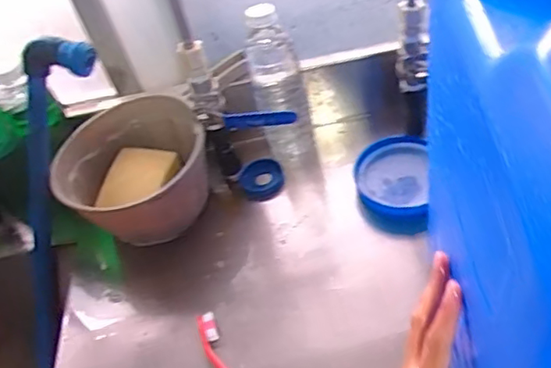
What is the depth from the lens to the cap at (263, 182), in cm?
75.9
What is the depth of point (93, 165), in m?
0.67
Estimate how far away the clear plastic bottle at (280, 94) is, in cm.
73.2
